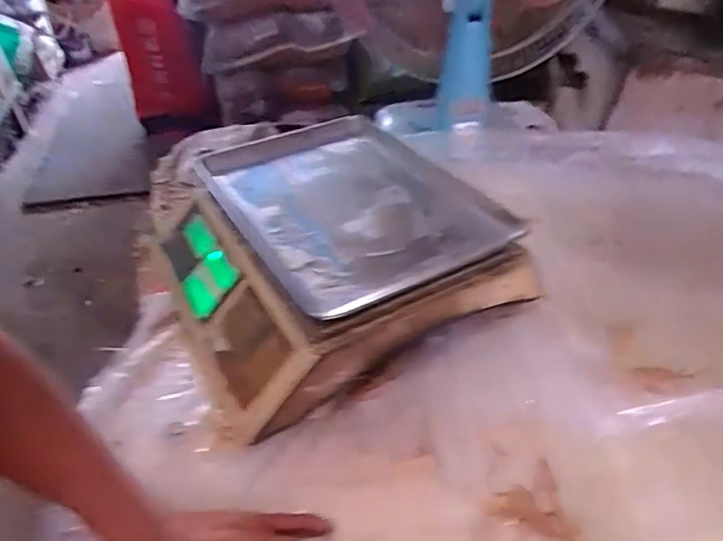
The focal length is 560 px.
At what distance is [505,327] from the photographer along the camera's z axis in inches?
21.07

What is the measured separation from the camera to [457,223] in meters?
0.54

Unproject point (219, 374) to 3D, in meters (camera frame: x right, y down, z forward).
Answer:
(-0.132, 0.097, 0.519)

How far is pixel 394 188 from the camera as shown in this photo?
628 millimetres

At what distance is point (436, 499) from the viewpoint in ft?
1.45

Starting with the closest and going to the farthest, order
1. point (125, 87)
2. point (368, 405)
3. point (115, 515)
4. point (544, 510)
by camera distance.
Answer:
1. point (115, 515)
2. point (544, 510)
3. point (368, 405)
4. point (125, 87)

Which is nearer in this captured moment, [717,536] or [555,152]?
[717,536]

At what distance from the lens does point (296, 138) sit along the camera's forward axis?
27.86 inches

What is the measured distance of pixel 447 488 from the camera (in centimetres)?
44.8

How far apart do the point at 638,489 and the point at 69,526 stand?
44.5 cm

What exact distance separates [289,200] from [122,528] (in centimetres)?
34.9

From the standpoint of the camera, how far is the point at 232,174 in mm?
655

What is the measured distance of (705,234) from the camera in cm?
72.4

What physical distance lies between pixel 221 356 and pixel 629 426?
1.192 ft

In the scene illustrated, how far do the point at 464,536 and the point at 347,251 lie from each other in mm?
261

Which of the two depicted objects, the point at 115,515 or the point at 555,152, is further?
the point at 555,152

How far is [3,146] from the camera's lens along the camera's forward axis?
1.84m

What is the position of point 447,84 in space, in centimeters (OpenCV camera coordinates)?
(13.8, -29.9, 89.7)

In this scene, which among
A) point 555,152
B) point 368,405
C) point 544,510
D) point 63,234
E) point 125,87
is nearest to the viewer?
point 544,510

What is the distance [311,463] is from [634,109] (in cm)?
61.0

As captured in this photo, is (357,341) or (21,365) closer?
(21,365)

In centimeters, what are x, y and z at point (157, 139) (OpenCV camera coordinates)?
(-75.6, -48.6, 207.1)

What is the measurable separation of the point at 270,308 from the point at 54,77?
7.142 ft
